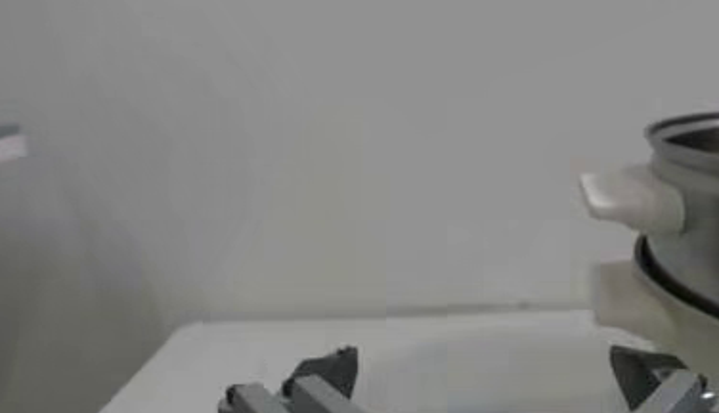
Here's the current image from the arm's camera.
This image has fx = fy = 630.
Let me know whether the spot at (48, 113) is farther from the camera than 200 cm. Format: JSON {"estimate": false}
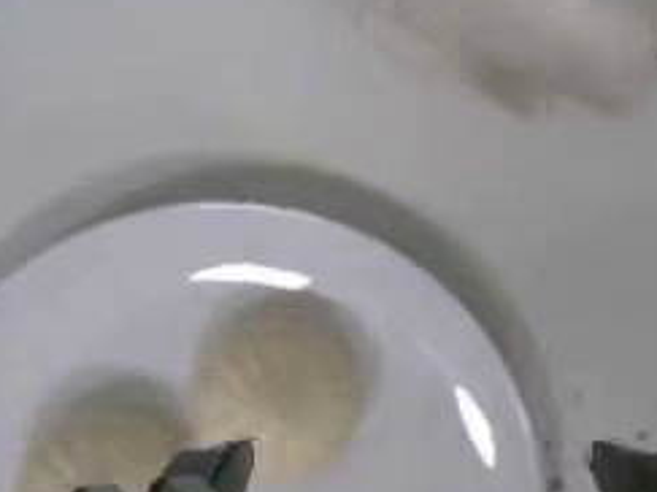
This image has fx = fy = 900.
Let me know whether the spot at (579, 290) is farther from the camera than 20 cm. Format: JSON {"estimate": true}
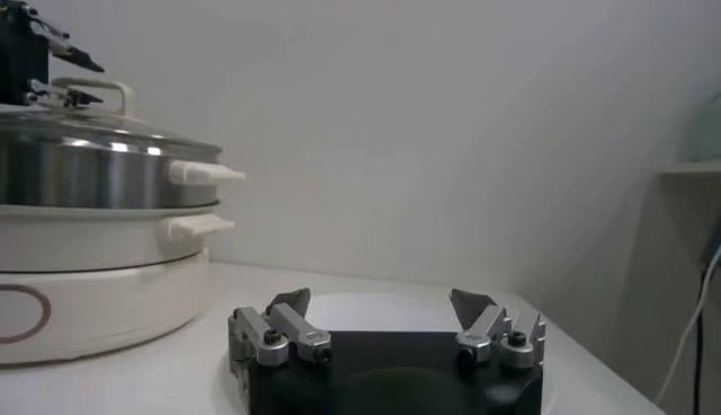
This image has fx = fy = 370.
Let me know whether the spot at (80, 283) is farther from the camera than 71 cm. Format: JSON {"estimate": false}
